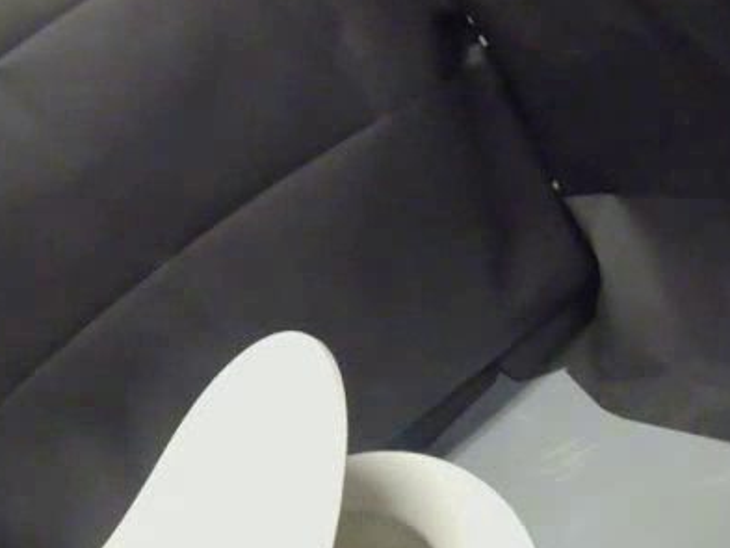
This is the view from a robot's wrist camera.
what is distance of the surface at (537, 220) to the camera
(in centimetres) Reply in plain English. Seen from the camera, the surface at (537, 220) lies at a depth of 84.0 centimetres.
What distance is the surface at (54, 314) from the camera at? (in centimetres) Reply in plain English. Seen from the camera, the surface at (54, 314) lies at a depth of 66.9 centimetres.
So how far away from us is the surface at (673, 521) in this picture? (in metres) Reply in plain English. The camera sees the surface at (673, 521) at a depth of 0.610 metres.
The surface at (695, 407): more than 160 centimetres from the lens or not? nope
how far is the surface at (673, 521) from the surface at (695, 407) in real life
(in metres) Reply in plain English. A string stretched from the surface at (695, 407) to the surface at (673, 521) would measure 0.195 metres.
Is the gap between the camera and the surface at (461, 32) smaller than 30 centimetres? nope
